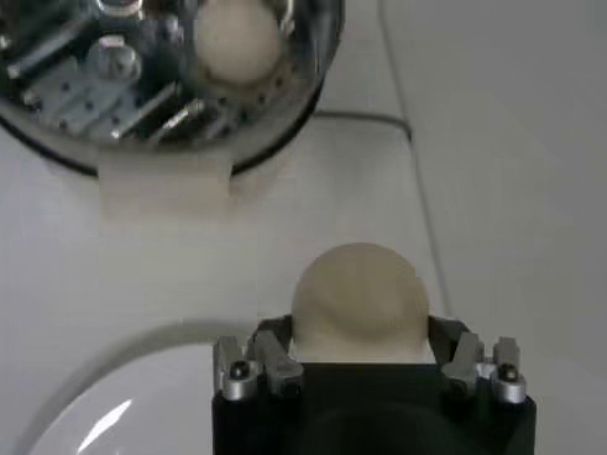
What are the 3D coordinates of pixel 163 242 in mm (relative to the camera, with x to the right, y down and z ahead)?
(-162, 18, 491)

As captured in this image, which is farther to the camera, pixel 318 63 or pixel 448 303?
pixel 448 303

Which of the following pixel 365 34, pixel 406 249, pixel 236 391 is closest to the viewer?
pixel 236 391

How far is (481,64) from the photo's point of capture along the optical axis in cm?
41.5

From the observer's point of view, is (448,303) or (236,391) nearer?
(236,391)

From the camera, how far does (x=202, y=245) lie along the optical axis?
0.499m

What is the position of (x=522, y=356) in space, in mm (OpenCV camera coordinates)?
(213, 126, 374)

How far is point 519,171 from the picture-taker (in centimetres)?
36.9

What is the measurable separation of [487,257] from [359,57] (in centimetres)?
39.1

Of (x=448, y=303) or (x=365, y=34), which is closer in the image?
(x=448, y=303)

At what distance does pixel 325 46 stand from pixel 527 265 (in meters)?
0.274

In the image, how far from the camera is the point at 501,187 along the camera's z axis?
39.5 centimetres

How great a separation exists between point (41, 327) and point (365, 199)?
1.323ft

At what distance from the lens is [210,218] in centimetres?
51.0

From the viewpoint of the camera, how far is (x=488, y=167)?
0.411 metres

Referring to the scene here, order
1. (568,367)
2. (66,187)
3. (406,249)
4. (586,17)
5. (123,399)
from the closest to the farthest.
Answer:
(586,17) → (568,367) → (123,399) → (66,187) → (406,249)

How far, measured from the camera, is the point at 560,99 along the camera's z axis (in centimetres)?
32.2

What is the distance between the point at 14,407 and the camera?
418mm

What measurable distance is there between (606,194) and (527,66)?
14.4 centimetres

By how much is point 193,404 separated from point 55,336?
0.159 meters

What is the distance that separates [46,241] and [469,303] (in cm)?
47.8

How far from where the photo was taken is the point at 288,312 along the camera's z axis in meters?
0.497

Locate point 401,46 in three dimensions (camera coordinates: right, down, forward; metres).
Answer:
(0.144, -0.266, 0.582)
